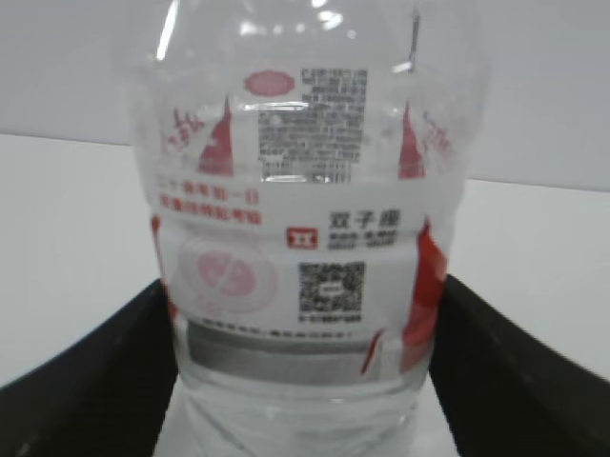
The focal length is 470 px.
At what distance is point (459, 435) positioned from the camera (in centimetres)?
10.1

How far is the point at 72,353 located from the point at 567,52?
33.9cm

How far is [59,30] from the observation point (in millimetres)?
390

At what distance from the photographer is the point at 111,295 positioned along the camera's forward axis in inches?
10.28

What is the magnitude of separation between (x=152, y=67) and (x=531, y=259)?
1.039 ft

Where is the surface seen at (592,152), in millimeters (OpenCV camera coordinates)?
(209, -43, 346)

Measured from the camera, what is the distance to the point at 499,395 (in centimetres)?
8.1

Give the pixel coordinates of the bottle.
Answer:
(300, 238)

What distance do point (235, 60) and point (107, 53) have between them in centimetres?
11.6

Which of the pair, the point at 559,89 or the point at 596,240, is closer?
the point at 596,240

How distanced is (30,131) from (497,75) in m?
0.422

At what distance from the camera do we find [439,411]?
20.0cm

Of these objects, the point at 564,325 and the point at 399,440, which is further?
the point at 564,325

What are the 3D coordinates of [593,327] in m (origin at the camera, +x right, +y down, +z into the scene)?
(0.144, 0.058, 0.236)

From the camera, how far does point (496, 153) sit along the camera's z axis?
36.3 centimetres

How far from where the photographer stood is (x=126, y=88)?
406 mm

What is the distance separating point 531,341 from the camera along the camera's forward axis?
87 millimetres

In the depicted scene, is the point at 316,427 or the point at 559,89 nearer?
the point at 316,427
